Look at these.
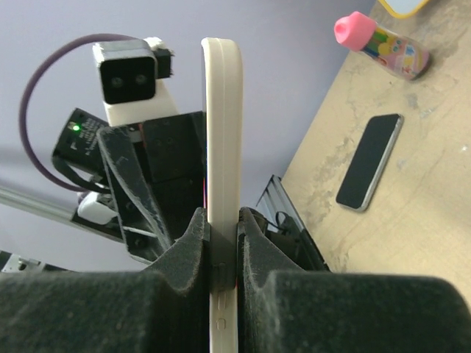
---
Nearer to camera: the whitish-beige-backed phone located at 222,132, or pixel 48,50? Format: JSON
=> {"value": "whitish-beige-backed phone located at 222,132"}
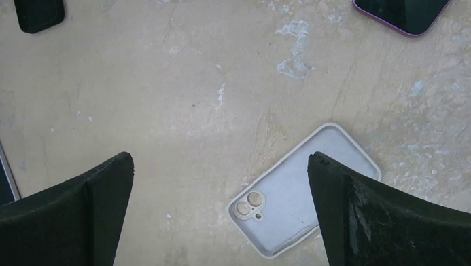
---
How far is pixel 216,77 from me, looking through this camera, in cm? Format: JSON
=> {"value_cm": 32.5}
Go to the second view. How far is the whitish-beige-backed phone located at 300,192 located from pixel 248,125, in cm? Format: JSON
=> {"value_cm": 8.8}
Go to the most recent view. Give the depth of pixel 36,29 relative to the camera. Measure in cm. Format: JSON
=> {"value_cm": 38.9}
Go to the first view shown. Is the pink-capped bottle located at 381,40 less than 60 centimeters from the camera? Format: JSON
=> {"value": true}
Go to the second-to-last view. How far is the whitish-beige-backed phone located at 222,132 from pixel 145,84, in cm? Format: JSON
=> {"value_cm": 17.4}
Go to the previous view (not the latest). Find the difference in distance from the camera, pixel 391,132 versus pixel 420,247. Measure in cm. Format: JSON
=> {"value_cm": 10.0}
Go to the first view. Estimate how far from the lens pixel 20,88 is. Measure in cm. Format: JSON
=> {"value_cm": 68.6}
